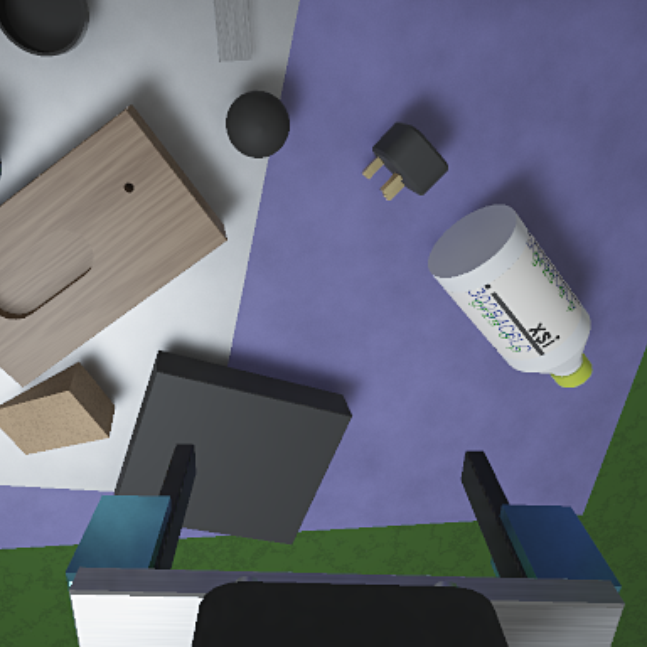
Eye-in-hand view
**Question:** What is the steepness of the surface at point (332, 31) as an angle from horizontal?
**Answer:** 0 degrees

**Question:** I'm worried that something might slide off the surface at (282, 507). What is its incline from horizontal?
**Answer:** 0 degrees

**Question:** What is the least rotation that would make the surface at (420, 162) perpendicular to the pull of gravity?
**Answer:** 0 degrees

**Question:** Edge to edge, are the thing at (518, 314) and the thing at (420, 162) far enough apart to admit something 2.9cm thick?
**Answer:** yes

